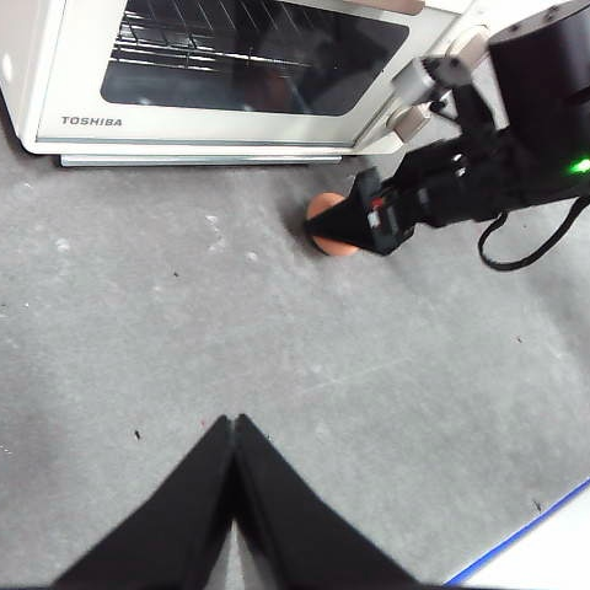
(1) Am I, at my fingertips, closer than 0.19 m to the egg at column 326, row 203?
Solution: No.
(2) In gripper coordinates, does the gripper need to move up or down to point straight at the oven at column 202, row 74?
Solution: Up.
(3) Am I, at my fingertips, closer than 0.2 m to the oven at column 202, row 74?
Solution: No.
